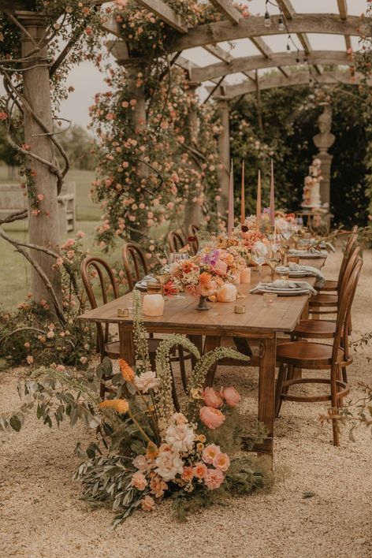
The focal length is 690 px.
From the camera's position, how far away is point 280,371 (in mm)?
3726

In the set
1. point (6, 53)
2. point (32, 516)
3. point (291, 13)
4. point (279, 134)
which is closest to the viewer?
point (32, 516)

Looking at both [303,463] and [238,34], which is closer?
[303,463]

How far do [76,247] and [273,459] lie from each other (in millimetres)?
2396

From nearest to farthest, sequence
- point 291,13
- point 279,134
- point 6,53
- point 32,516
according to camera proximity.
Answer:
point 32,516 < point 6,53 < point 291,13 < point 279,134

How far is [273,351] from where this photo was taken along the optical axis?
3.06 meters

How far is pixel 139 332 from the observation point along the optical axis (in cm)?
286

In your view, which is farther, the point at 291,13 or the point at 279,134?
the point at 279,134

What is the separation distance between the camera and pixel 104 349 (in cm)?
380

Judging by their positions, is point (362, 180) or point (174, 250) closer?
point (174, 250)

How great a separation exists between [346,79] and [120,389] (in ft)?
28.3

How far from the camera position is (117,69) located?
685 centimetres

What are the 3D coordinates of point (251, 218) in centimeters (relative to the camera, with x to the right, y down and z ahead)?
(49, -45, 513)

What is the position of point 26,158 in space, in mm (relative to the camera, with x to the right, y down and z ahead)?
(-1097, -826, 4735)

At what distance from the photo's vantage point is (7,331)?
4.89m

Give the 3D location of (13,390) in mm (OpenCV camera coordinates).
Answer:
(-1108, 714, 4410)

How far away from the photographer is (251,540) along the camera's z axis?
8.35 ft

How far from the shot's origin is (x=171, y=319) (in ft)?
10.0

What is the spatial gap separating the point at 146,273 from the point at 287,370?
117 centimetres

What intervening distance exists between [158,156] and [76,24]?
2373 millimetres

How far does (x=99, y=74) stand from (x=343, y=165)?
702 centimetres

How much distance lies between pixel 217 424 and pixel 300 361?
86 cm

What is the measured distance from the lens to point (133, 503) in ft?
9.10
